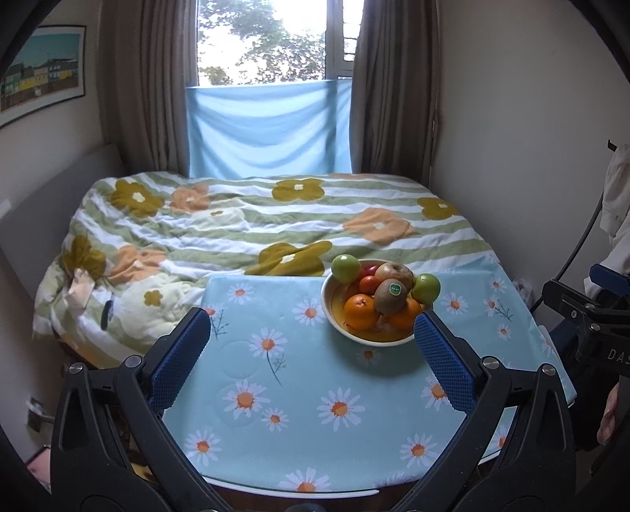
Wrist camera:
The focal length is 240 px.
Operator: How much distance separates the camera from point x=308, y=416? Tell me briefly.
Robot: Approximately 267 mm.
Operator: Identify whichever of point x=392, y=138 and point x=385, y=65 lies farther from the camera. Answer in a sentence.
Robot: Point x=392, y=138 is deeper.
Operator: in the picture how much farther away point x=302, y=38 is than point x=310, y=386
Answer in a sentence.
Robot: Point x=302, y=38 is farther by 862 mm.
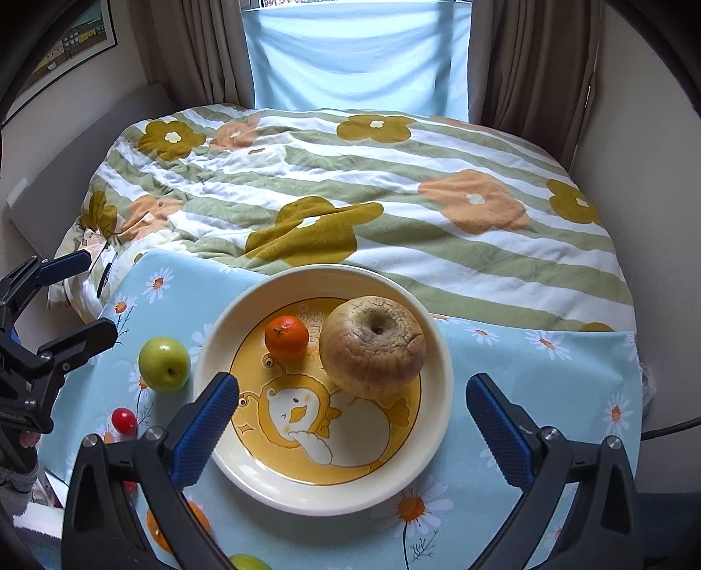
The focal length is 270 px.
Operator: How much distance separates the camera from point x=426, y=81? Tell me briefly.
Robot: Approximately 941 mm.
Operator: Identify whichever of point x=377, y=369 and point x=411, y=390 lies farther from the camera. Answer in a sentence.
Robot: Point x=411, y=390 is deeper.
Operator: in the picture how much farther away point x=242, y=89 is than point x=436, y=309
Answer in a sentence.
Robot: Point x=242, y=89 is farther by 576 mm.
